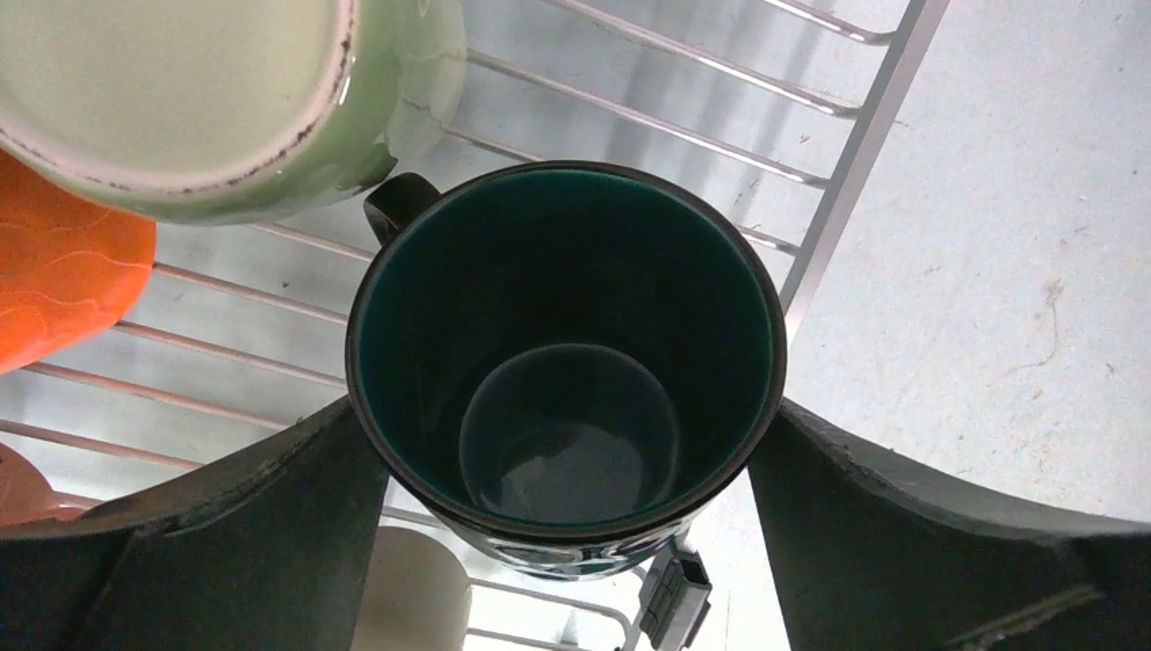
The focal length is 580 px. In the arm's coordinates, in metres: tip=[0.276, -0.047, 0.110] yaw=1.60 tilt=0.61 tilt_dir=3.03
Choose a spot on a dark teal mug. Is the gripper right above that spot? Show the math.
Dark teal mug: pixel (569, 342)
Going straight down, the gripper lands at: (572, 397)
Gap right in the picture ≈ 0.002 m
Gap up in the picture ≈ 0.005 m
Picture right, in the arm's axes = (cos(yaw), sin(yaw)) = (cos(1.60), sin(1.60)) = (-0.029, 1.000)
Picture up, in the arm's axes = (-sin(yaw), cos(yaw)) = (-1.000, -0.029)
Move = gap right × picture right + gap up × picture up = 0.002 × (-0.029, 1.000) + 0.005 × (-1.000, -0.029) = (-0.005, 0.002) m
Target = tip + move = (0.276, -0.047) + (-0.005, 0.002) = (0.271, -0.045) m
Distance to move = √((-0.005)² + 0.002²) = 0.005 m
Lined up (within 0.02 m)? 0.005 < 0.02, so yes
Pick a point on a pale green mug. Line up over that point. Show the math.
Pale green mug: pixel (205, 111)
Going straight down, the gripper lands at: (572, 397)
Gap right in the picture ≈ -0.064 m
Gap up in the picture ≈ 0.066 m
Picture right, in the arm's axes = (cos(yaw), sin(yaw)) = (cos(1.60), sin(1.60)) = (-0.029, 1.000)
Picture up, in the arm's axes = (-sin(yaw), cos(yaw)) = (-1.000, -0.029)
Move = gap right × picture right + gap up × picture up = -0.064 × (-0.029, 1.000) + 0.066 × (-1.000, -0.029) = (-0.064, -0.066) m
Target = tip + move = (0.276, -0.047) + (-0.064, -0.066) = (0.212, -0.113) m
Distance to move = √((-0.064)² + (-0.066)²) = 0.092 m
Lined up before moving (within 0.02 m)? 0.092 ≥ 0.02, so no
